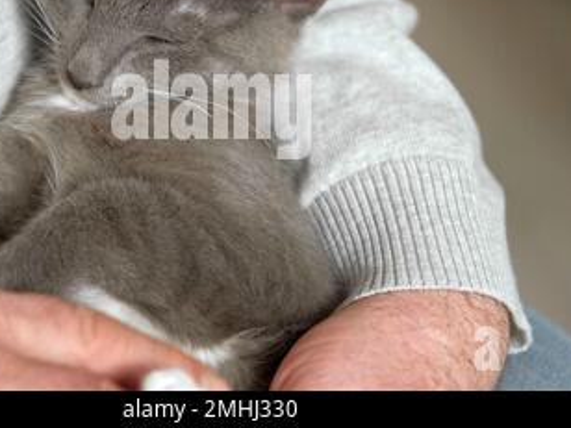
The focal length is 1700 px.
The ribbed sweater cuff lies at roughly 63.7 cm from the camera.
